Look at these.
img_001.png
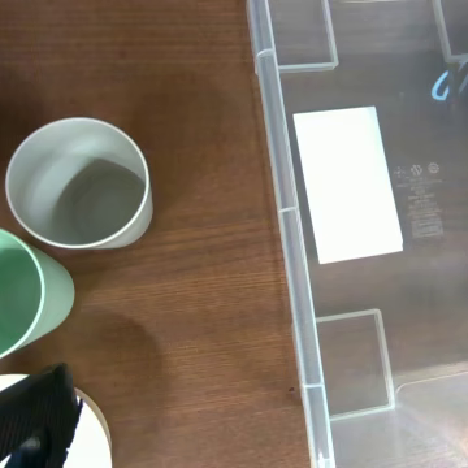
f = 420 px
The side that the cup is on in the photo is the left.
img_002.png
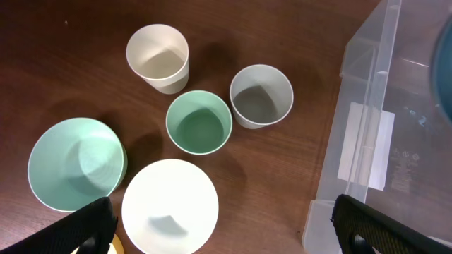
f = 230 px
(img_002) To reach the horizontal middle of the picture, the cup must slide right.
